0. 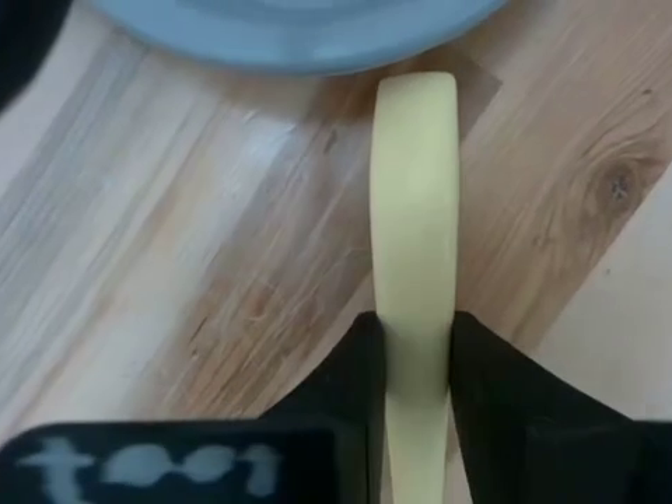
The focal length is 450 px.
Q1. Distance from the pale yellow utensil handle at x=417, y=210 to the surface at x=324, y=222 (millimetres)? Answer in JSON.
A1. {"result_mm": 30}

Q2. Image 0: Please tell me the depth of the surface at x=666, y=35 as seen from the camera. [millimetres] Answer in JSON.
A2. {"result_mm": 103}

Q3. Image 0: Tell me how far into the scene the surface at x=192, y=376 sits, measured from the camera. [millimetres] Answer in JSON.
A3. {"result_mm": 117}

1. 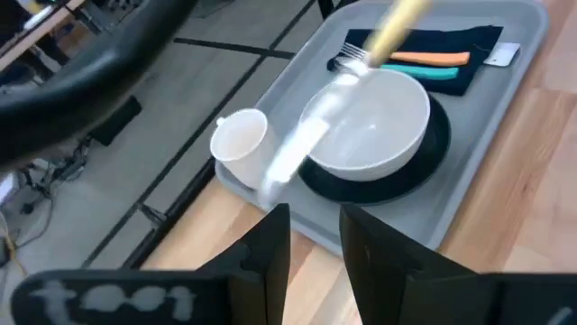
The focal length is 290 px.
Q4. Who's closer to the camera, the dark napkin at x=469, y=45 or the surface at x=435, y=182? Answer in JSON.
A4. {"result": "surface at x=435, y=182"}

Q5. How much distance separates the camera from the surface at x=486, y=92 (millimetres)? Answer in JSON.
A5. {"result_mm": 385}

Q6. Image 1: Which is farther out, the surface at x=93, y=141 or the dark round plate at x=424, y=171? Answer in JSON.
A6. {"result": "surface at x=93, y=141"}

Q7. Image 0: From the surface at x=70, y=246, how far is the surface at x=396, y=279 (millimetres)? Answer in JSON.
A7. {"result_mm": 83}

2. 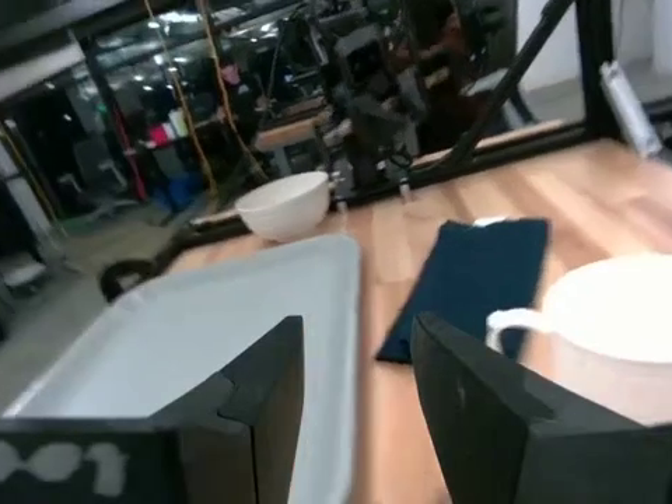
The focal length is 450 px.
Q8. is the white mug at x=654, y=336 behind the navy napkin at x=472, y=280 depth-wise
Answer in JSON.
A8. {"result": false}

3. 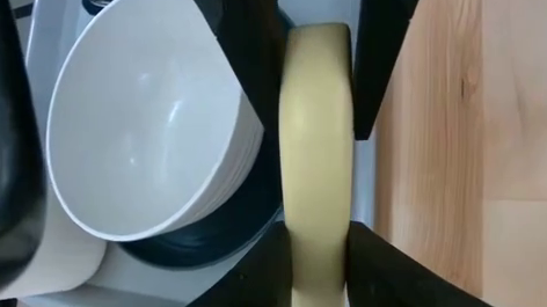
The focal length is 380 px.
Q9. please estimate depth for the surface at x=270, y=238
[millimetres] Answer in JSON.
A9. {"result_mm": 93}

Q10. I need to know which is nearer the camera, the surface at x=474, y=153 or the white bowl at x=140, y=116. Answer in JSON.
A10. {"result": "surface at x=474, y=153"}

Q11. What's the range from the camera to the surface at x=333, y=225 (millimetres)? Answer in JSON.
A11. {"result_mm": 99}

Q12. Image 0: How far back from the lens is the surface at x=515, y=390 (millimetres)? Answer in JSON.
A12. {"result_mm": 68}

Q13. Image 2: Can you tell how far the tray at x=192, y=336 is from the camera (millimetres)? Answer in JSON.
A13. {"result_mm": 509}

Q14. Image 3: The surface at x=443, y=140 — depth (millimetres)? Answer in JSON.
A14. {"result_mm": 208}

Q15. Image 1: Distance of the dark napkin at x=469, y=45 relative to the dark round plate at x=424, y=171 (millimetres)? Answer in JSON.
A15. {"result_mm": 233}

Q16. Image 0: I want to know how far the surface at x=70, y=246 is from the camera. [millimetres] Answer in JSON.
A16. {"result_mm": 120}

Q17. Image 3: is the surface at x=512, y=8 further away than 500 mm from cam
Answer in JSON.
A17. {"result": false}

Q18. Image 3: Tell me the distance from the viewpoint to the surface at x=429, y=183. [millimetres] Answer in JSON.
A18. {"result_mm": 206}

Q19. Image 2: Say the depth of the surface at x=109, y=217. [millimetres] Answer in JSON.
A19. {"result_mm": 4394}

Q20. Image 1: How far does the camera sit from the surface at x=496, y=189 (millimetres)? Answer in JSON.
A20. {"result_mm": 319}

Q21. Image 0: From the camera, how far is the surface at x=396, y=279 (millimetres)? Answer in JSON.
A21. {"result_mm": 94}

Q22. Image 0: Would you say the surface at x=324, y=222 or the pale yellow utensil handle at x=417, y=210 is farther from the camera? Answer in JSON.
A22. {"result": "surface at x=324, y=222"}

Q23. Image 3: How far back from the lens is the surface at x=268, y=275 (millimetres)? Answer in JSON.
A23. {"result_mm": 73}

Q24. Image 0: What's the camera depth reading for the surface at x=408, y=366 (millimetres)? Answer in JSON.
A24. {"result_mm": 99}

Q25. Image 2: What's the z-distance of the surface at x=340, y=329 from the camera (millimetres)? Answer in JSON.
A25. {"result_mm": 432}

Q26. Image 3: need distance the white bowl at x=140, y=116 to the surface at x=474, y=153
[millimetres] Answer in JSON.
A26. {"result_mm": 219}

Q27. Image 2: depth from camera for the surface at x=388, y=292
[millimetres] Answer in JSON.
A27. {"result_mm": 478}

